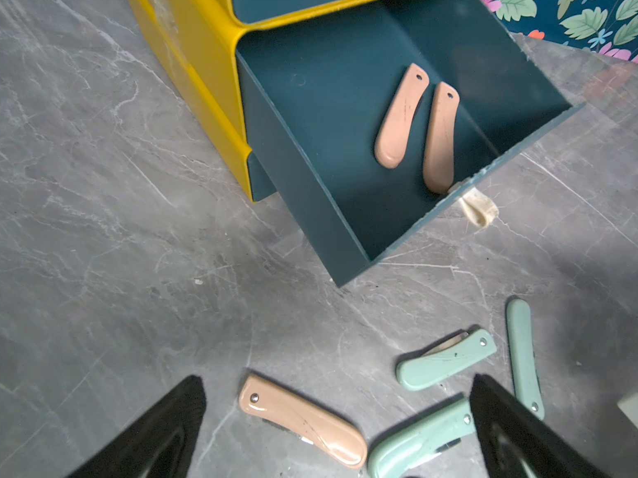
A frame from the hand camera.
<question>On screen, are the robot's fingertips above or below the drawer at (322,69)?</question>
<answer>Below.</answer>
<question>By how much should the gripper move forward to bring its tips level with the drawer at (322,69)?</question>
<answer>0.181 metres.</answer>
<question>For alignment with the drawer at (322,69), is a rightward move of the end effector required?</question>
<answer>Nope.</answer>
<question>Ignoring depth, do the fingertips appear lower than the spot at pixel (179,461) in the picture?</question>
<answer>Nope.</answer>
